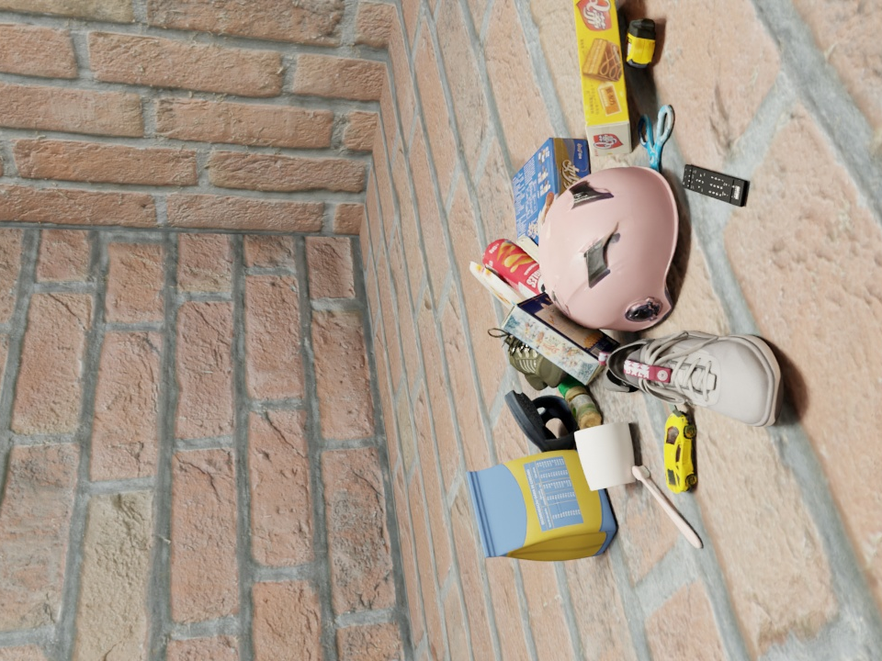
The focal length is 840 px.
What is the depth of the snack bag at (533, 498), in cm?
133.1
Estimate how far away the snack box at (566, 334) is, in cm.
120.3
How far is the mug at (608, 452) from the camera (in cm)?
125.2
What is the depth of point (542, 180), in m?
1.42
